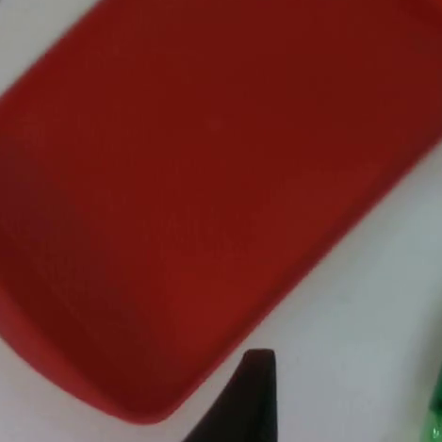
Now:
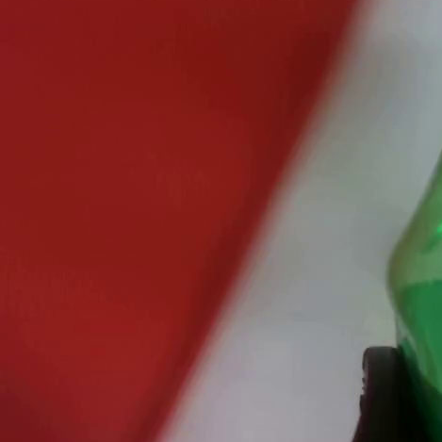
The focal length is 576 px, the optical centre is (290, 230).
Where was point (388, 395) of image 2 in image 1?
on the gripper
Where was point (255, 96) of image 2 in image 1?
[325, 144]
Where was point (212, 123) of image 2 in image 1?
[294, 155]
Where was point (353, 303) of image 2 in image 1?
[359, 282]
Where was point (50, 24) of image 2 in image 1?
[204, 75]
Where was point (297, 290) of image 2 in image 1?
[324, 268]
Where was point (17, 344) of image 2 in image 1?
[118, 274]
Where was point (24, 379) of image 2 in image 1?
[116, 299]
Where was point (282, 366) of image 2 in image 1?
[304, 316]
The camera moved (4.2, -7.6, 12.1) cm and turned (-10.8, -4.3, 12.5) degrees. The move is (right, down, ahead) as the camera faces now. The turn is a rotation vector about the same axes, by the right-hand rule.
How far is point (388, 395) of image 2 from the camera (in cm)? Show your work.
Match in image 1: it moves with the camera, so can't triangulate
Estimated depth ≈ 9.5 cm
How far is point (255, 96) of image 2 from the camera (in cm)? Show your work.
Match in image 1: (325, 144)
Lens distortion: small
Without the rotation = (325, 144) rotated by (10.8, 4.3, -12.5) degrees = (338, 17)
Parallax in x = 338 - 255 = 83 px
Pixels from centre = 338 - 290 = 48 px
Depth = (focal length · move right - pixels from centre · move ahead) / parallax = (576 · 4.2 - 48 · 12.1) / 83 = (2419.2 - 580.8) / 83 = 1838.4 / 83 = 22.1 cm
